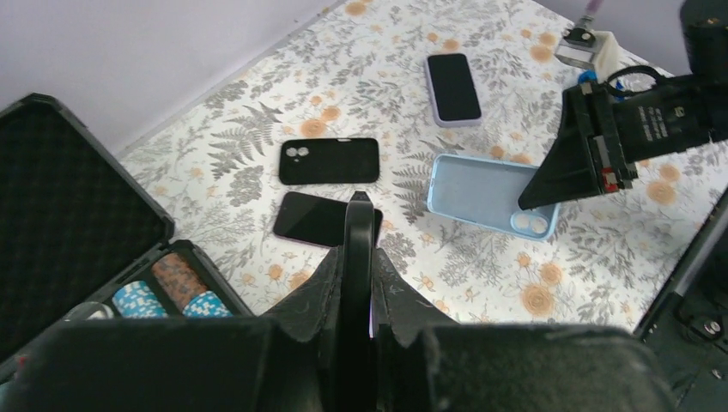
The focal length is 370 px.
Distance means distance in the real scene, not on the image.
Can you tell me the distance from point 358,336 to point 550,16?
0.800m

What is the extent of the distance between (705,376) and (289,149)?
61.0 cm

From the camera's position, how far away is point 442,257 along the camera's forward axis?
1.647 feet

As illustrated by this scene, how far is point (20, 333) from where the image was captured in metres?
0.417

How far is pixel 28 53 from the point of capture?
426 mm

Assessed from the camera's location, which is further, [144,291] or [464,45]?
[464,45]

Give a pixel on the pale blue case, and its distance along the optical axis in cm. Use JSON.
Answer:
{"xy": [481, 184], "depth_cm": 40.5}

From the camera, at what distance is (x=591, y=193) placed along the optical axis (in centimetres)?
32.8

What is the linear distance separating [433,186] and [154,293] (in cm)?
35.2

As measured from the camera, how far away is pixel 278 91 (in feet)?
2.067

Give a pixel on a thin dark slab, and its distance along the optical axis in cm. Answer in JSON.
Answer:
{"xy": [359, 223], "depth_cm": 11.5}

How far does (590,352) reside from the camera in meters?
0.032

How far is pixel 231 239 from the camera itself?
518mm

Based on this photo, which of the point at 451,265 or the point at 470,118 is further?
the point at 470,118

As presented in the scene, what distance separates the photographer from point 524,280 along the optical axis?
19.15 inches

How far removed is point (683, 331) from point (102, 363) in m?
0.610

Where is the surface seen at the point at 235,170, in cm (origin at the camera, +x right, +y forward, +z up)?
(-20.0, 56.6, 6.1)

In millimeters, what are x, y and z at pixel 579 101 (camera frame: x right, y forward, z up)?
(189, 325, 96)

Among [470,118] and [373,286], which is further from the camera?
[470,118]
